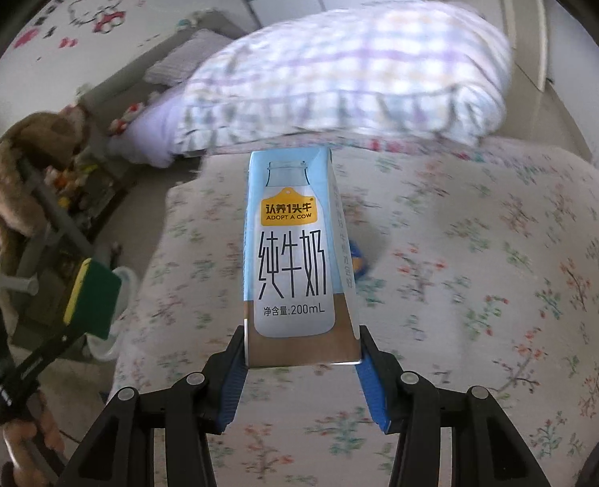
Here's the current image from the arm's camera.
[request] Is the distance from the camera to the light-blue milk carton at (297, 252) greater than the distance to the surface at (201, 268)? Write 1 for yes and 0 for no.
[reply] 0
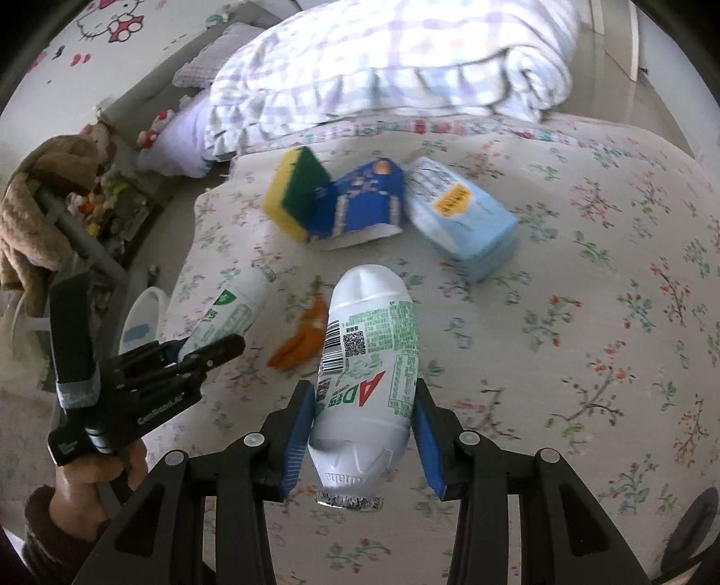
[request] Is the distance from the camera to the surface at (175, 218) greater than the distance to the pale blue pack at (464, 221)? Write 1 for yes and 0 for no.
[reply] 1
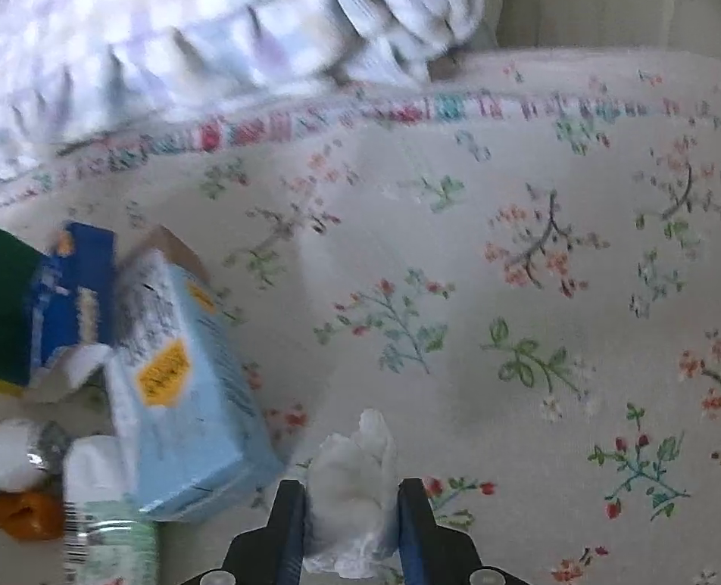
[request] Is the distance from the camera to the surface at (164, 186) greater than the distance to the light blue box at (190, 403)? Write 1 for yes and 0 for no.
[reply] 1
